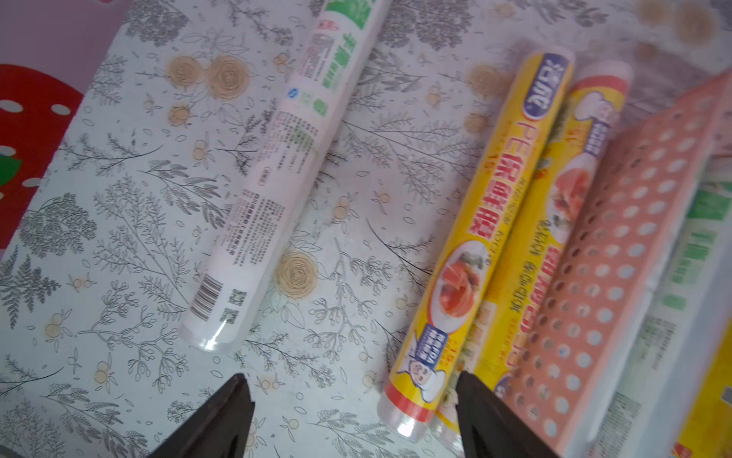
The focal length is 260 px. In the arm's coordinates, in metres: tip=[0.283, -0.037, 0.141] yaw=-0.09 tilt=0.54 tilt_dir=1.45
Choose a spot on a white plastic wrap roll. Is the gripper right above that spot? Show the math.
White plastic wrap roll: pixel (311, 108)
Spot straight below the gripper: (354, 311)
Offset right in the picture ~ -0.031 m
Offset up in the picture ~ 0.144 m
Picture right, in the arm's axes = (cos(yaw), sin(yaw)) = (cos(-0.09), sin(-0.09)) = (0.996, -0.090)
Picture up, in the arm's axes = (-sin(yaw), cos(yaw)) = (0.090, 0.996)
Move = offset right * picture right + offset up * picture up = -0.031 * (0.996, -0.090) + 0.144 * (0.090, 0.996) = (-0.018, 0.146) m
New position = tip + move = (0.283, -0.037) + (-0.018, 0.146) = (0.265, 0.109) m
Distance to move = sqrt((-0.018)**2 + 0.146**2) = 0.147 m
Lined up (within 0.02 m)? 0.147 >= 0.02, so no
